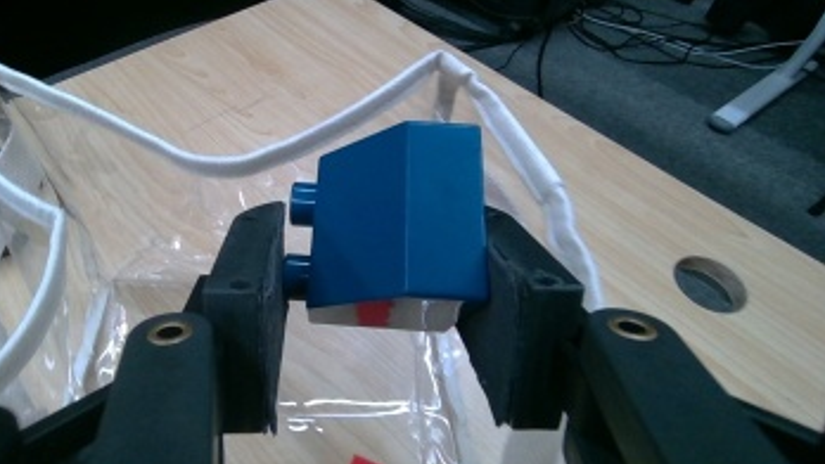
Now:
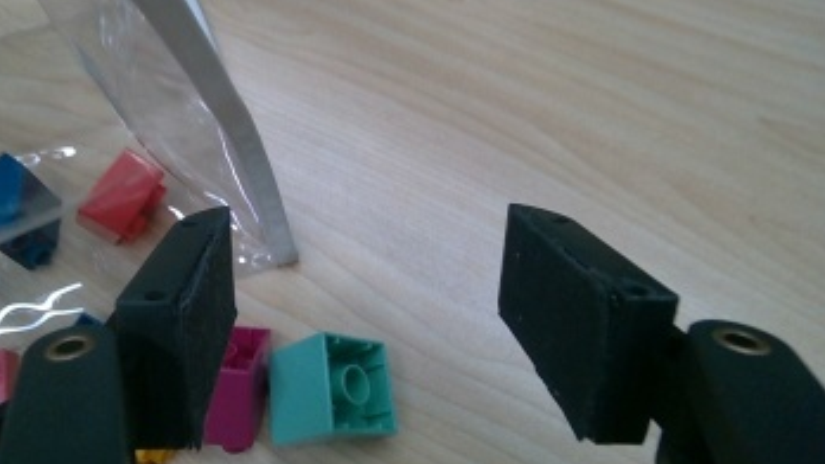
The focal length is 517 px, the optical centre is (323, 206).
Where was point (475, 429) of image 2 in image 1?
out of view
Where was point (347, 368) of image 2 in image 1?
out of view
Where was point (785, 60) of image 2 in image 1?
out of view
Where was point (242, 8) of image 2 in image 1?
hidden
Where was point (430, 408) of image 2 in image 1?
out of view
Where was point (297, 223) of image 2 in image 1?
out of view
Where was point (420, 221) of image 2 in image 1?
out of view
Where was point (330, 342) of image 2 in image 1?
out of view
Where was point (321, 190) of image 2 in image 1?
out of view
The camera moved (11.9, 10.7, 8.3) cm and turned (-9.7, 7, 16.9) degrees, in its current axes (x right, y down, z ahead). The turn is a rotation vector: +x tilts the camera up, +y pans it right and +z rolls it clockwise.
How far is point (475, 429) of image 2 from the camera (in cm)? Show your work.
Same point in image 1: out of view, so can't triangulate
Depth by eye ≈ 17.9 cm
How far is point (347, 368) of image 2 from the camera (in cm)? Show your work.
Same point in image 1: out of view, so can't triangulate
Depth by eye ≈ 17.1 cm
